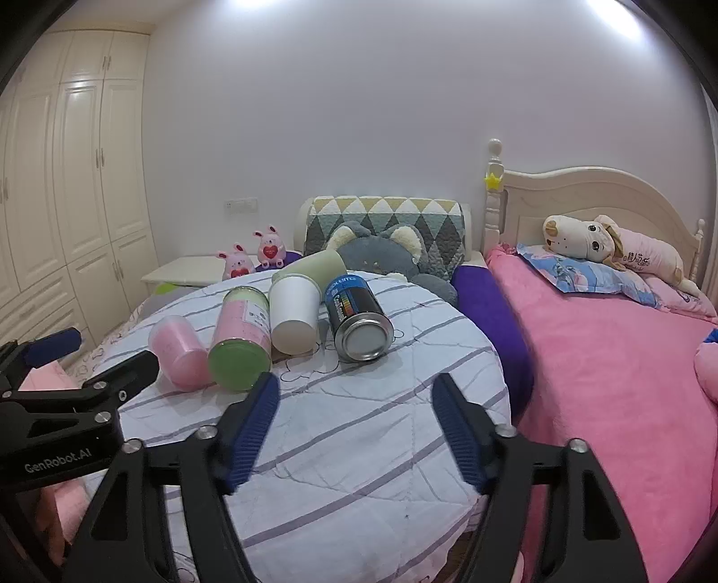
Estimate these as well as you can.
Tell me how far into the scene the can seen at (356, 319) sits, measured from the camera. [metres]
0.278 metres.
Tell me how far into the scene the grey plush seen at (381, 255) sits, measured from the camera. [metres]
0.958 metres.
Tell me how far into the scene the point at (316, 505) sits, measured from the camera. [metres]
0.153 metres.
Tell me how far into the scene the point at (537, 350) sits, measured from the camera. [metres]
0.540 metres.
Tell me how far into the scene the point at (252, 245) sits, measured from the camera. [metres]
1.503 metres.
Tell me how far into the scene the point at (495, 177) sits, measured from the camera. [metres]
0.953 metres.
